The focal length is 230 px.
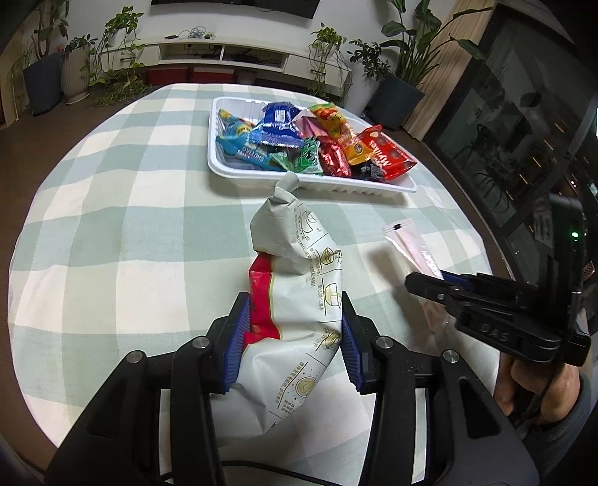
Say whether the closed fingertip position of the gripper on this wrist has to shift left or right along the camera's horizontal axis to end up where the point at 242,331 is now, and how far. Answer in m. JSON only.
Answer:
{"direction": "left", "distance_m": 0.022}

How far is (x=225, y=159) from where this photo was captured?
236 millimetres

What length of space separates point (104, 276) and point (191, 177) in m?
0.135

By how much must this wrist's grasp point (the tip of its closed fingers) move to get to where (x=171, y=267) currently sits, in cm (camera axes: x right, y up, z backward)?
(-9.3, 1.5, -2.8)

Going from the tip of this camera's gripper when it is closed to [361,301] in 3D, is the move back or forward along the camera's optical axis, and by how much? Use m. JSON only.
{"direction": "forward", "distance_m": 0.061}

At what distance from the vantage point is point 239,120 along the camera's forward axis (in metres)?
0.250

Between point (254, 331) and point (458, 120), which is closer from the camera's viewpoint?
point (254, 331)

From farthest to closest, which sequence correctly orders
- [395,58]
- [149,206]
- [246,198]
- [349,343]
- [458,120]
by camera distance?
[458,120]
[395,58]
[246,198]
[149,206]
[349,343]

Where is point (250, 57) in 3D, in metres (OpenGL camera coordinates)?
(-0.364, 1.558, -1.479)

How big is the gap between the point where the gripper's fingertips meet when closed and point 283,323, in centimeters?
2.8

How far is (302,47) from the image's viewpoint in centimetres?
147.8

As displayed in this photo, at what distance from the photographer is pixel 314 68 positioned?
1.599 metres

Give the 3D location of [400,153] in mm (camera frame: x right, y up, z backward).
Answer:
(164, 134, -307)

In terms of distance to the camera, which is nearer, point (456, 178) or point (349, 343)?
point (349, 343)

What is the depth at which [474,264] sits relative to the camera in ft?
0.952

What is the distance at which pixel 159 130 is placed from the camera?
0.258 m

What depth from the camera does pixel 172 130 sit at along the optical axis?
26.4cm

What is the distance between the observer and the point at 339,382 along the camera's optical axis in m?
0.143

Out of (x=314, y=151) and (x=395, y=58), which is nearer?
(x=314, y=151)

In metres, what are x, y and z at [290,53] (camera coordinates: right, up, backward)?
(-0.024, 1.542, -1.436)

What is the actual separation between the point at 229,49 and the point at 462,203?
257.7 centimetres

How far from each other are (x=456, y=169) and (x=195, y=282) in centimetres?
300.3

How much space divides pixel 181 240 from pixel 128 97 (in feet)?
6.492

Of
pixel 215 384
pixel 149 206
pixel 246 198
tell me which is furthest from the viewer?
pixel 246 198

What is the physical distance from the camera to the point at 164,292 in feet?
0.476

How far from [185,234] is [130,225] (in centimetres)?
5.4

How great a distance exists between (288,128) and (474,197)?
2705 mm
